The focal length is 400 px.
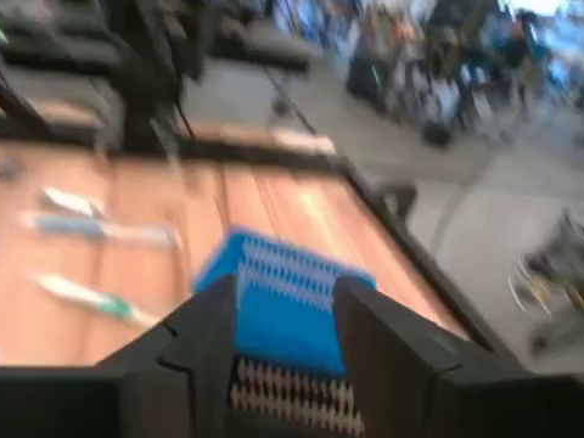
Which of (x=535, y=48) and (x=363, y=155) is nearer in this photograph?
(x=363, y=155)

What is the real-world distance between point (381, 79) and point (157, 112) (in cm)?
418.5

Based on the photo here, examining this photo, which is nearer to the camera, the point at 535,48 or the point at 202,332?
the point at 202,332

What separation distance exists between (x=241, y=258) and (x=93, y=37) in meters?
0.756

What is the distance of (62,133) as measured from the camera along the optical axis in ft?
1.819

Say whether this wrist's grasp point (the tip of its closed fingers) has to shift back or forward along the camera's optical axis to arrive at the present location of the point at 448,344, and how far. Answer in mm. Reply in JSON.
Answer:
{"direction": "back", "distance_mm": 40}

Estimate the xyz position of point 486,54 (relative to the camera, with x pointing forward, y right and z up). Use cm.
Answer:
(409.7, 191.5, 163.8)

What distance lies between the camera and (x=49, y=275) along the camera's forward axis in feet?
1.163

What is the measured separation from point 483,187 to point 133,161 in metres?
3.337

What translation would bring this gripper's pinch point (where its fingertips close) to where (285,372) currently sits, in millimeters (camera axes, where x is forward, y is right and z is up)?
(177, -6, -93)

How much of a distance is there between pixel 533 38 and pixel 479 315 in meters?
4.565

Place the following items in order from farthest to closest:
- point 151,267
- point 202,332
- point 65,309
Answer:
point 151,267
point 65,309
point 202,332

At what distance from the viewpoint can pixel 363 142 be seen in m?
3.605

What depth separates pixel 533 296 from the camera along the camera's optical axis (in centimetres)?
215.0

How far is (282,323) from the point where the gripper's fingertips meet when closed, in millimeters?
256

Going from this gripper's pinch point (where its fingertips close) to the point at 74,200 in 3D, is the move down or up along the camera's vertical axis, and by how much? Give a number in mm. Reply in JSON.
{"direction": "up", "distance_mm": 42}

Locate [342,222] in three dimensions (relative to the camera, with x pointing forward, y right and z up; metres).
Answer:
(0.590, 0.072, -0.005)

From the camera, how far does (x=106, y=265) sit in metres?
0.386

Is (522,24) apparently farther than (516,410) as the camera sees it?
Yes

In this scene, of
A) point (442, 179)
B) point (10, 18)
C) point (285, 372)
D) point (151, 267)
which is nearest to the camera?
point (285, 372)

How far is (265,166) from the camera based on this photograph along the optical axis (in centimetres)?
67.8

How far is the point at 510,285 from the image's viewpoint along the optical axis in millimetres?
2211

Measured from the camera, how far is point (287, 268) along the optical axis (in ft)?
1.329

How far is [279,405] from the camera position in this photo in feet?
0.969

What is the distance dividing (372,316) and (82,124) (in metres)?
0.651

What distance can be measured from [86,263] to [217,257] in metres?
0.140

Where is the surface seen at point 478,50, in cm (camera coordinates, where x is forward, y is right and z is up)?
(407.7, 183.6, 166.8)
